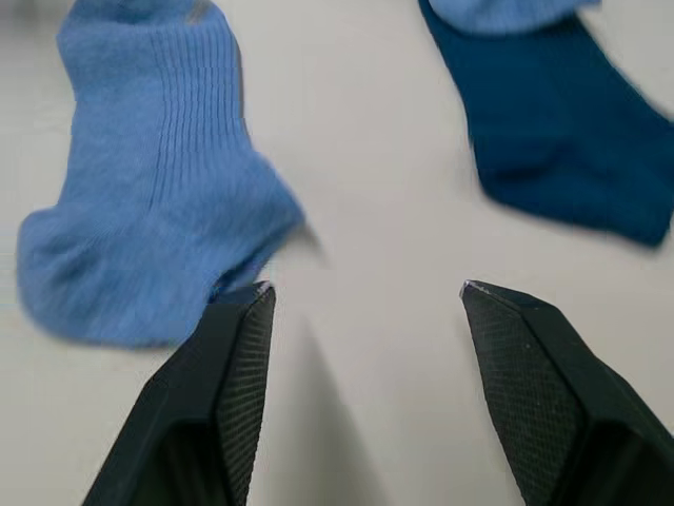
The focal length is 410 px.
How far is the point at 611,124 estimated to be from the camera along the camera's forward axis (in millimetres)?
167

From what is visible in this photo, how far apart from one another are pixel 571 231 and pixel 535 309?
83mm

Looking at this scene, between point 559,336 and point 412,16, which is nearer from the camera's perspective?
point 559,336

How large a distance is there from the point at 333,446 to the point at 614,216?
12.5 centimetres

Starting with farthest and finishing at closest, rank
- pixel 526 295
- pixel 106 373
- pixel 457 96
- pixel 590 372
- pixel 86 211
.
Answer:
pixel 457 96
pixel 86 211
pixel 106 373
pixel 526 295
pixel 590 372

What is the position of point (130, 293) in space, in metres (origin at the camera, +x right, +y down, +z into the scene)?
(-0.067, 0.013, 0.133)

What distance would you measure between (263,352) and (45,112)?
17.5cm

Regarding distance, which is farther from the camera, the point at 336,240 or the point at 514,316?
the point at 336,240

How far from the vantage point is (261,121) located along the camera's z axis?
180mm

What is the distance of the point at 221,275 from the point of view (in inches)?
5.31

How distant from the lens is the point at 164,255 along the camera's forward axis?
0.14m

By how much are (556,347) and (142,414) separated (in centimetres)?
6.5

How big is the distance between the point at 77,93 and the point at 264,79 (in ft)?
0.29

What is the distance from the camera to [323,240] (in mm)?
146

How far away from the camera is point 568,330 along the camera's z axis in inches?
2.74

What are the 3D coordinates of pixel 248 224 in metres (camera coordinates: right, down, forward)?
(-0.030, -0.010, 0.143)

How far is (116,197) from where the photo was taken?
0.509 ft

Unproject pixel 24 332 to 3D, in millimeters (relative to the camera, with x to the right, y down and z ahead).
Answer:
(-99, 25, 130)

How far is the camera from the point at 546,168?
0.16 meters

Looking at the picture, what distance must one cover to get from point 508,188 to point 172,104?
0.483ft

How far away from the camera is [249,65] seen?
201mm

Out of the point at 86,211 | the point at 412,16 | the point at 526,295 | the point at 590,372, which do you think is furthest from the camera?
the point at 412,16

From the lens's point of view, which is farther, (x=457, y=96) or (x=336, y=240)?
(x=457, y=96)
